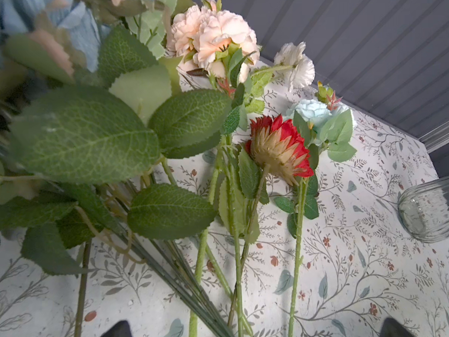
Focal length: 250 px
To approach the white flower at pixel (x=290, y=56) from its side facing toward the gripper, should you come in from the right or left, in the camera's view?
left
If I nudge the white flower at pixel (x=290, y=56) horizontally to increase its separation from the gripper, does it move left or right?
right
